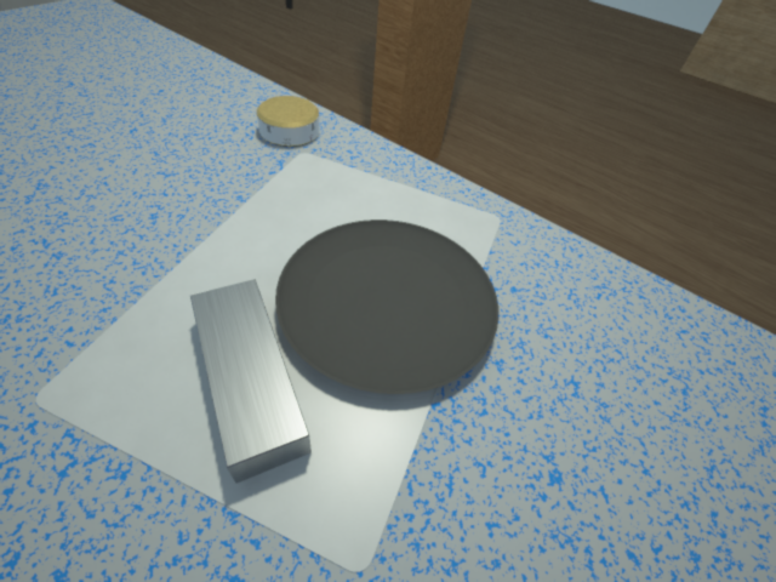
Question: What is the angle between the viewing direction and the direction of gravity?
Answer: 41°

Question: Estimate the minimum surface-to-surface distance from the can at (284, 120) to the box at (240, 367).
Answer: 11 inches

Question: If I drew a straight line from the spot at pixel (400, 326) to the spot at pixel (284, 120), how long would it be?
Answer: 13 inches

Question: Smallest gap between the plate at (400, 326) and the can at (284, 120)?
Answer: 7 inches

